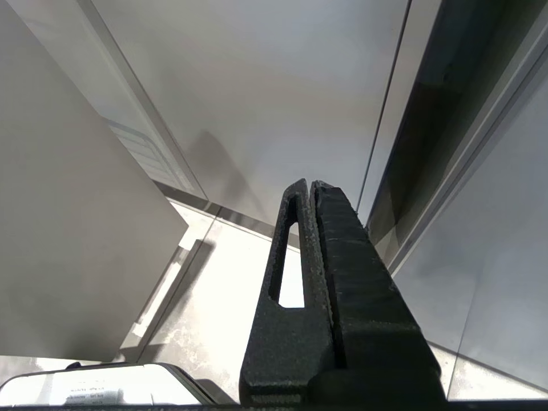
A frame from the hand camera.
What depth does the camera see point <518, 271> at? Round it. 30 cm.
Can you tell how much farther the camera is from point <197, 362> than from point <48, 126>? Round it. 36 cm.
the depth at point <314, 96>? Round it. 36 cm.
Which of point <87, 224> and point <257, 202> is the camera farther from? Point <257, 202>.
How far away does point <502, 129> sit from the point where this was shot? Round it. 20 cm.
How far does point <197, 362> sit from point <87, 224>? Round it. 41 cm.
